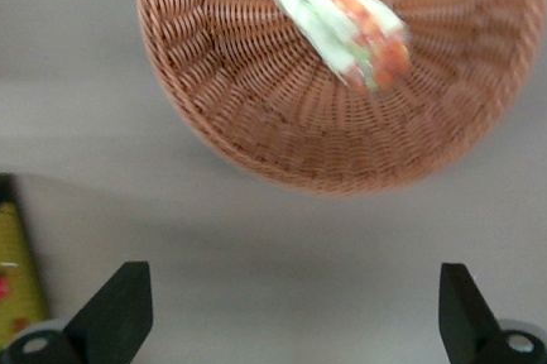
how much further does the gripper need to advance to be level with the sandwich
Measure in m. Leave out the unit.
Answer: 0.153
What translation, sideways and vertical only, points the jaws at the basket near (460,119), in m? Leave out the unit. Positive means left and up.
Answer: -0.112, +0.009
how far in front of the tool tip is the basket, along the approach
Measure in m. Leave out the unit.
Answer: 0.228
My fingers vs the sandwich: how far apart, left to right, in m? Leave out the unit. Count left as positive.
Answer: -0.009
